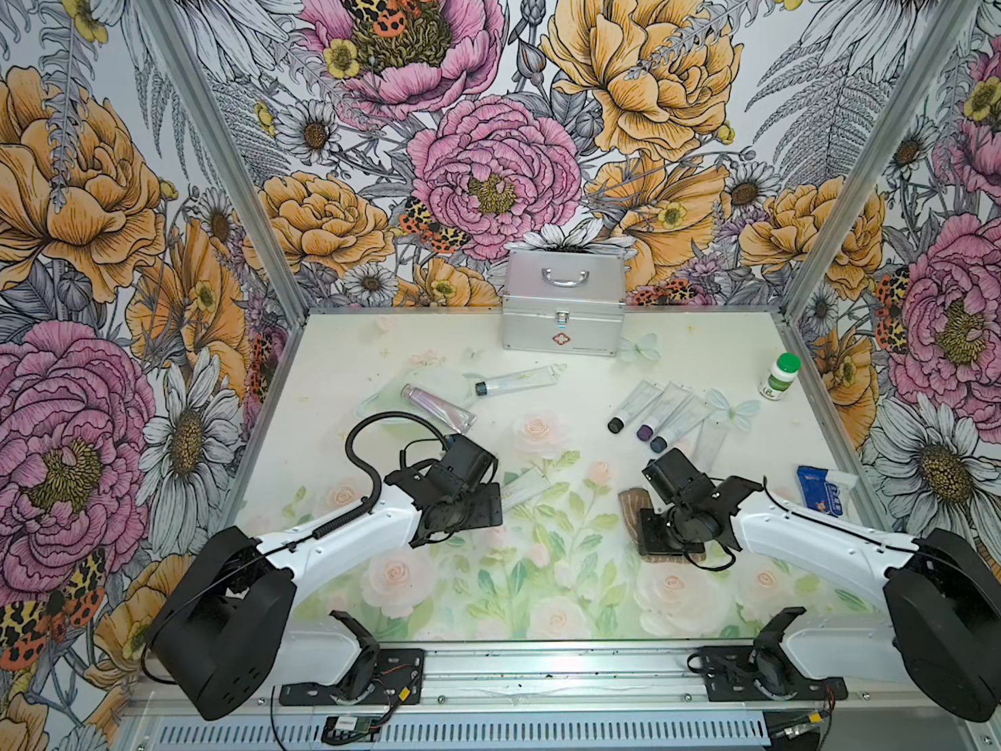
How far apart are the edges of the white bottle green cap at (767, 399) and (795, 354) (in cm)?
10.8
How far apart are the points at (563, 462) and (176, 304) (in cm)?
71.5
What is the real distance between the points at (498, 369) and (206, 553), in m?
0.721
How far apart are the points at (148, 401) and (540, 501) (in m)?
0.644
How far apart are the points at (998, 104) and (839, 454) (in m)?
0.619
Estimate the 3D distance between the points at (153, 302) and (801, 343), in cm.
130.8
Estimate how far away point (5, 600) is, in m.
0.564
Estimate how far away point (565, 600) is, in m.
0.832
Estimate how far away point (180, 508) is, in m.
0.850
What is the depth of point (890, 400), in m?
0.949
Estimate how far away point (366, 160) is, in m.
0.983
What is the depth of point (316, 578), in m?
0.486
